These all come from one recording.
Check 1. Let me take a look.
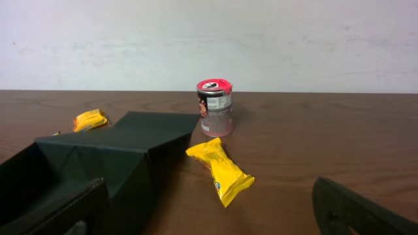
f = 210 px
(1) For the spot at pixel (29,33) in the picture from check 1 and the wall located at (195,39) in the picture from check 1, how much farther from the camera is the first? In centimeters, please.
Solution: approx. 13.3 cm
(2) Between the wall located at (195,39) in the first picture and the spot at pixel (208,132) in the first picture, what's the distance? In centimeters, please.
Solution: approx. 30.3 cm
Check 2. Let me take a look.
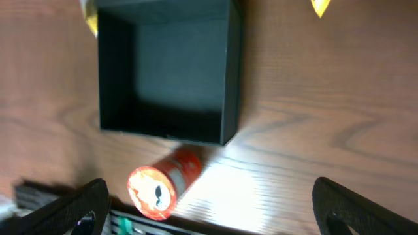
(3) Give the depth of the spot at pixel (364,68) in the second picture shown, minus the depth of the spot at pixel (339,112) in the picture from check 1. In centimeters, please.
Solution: -20.7 cm
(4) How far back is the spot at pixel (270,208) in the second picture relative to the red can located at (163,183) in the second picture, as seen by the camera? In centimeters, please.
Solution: approx. 5.8 cm
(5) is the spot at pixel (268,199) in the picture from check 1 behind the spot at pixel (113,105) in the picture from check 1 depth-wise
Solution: nope
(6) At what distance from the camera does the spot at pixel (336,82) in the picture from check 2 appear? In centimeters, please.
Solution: approx. 28.1 cm
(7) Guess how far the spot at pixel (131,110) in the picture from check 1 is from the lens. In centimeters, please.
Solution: approx. 57.5 cm
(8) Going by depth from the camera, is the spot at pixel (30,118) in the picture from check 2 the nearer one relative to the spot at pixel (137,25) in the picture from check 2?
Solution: nope
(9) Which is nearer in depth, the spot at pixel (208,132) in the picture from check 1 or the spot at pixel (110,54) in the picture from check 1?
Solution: the spot at pixel (208,132) in the picture from check 1
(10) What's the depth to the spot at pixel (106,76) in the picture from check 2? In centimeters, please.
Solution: approx. 32.2 cm
